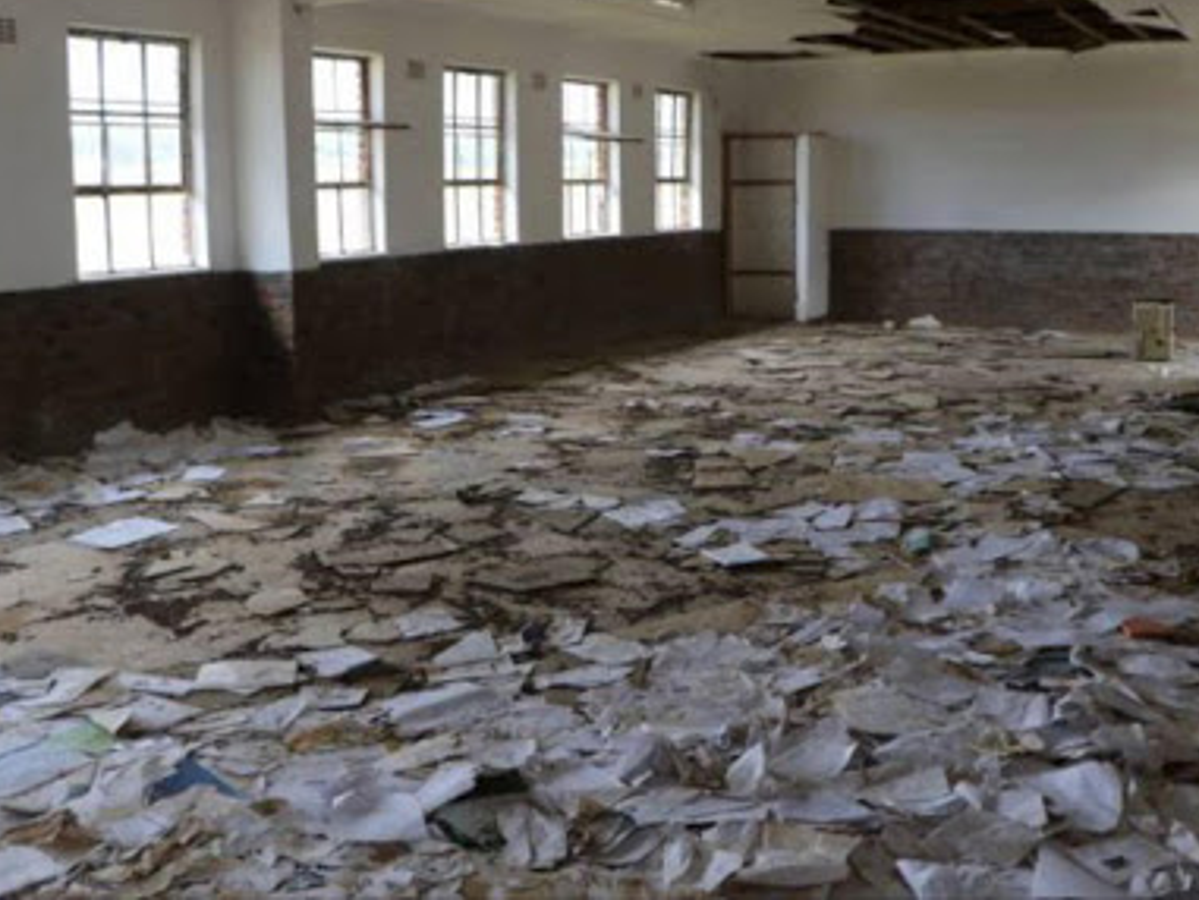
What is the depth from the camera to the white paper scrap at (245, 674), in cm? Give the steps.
Opposite edges: (193, 678), (299, 675)
True size parallel to the image plane: about 37.1 cm
Size in pixels = sqrt((299 - 193)^2 + (678 - 675)^2) = 106 px
Focal length: about 1340 px
Distance from the camera = focal length * true size / size in pixels = 1340 * 37.1 / 106 = 469.0 cm
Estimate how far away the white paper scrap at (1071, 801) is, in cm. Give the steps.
Opposite edges: (1030, 783), (1124, 784)
True size parallel to the image plane: about 25.2 cm
Size in pixels = sqrt((1124 - 1030)^2 + (784 - 783)^2) = 94 px
Distance from the camera = focal length * true size / size in pixels = 1340 * 25.2 / 94 = 359.2 cm
